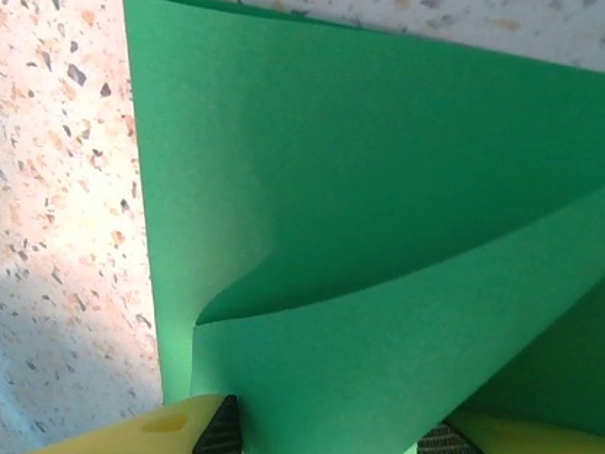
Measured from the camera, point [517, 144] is 2.5 in away.
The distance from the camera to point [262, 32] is 3.0 in.
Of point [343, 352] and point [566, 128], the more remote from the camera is point [343, 352].
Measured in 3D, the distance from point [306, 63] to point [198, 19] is 0.7 in.
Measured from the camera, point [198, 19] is 3.2 in away.
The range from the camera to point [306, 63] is 2.9 in.
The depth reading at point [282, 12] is 3.0 in.
